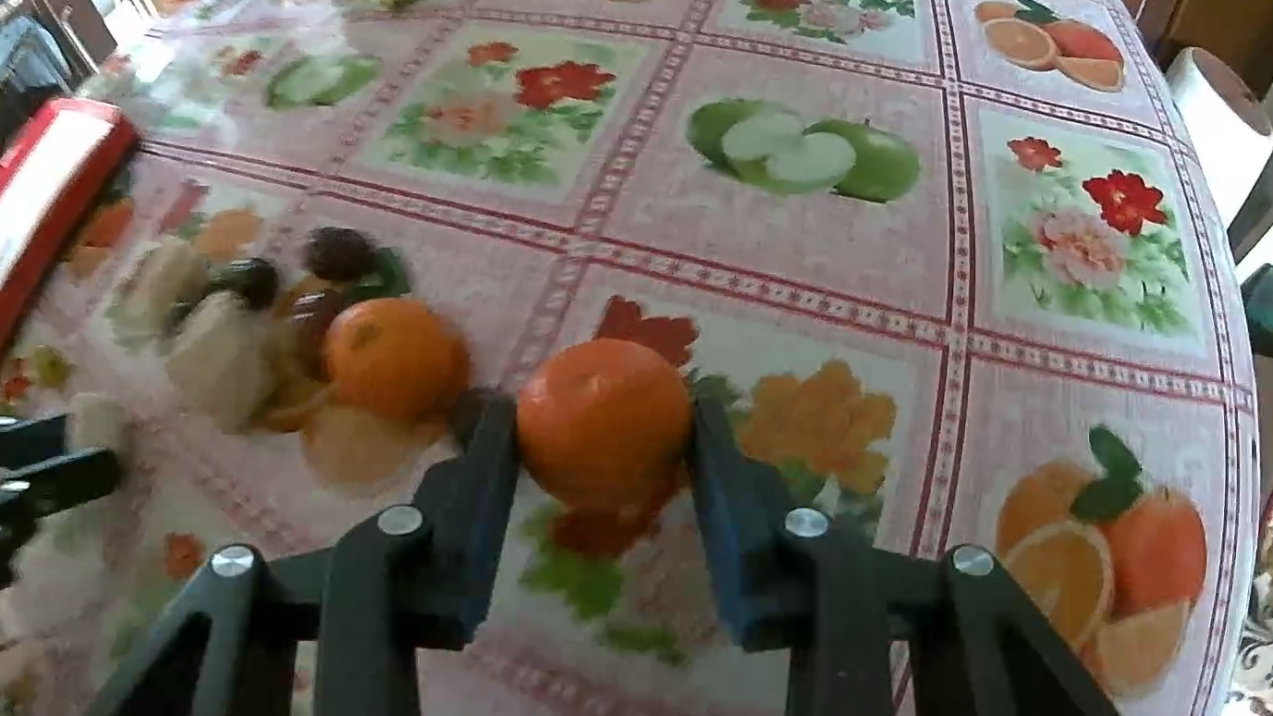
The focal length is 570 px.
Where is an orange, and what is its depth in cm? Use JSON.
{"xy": [604, 421], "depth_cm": 9.8}
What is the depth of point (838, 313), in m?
0.15
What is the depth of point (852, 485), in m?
0.13
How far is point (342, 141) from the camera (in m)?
0.23
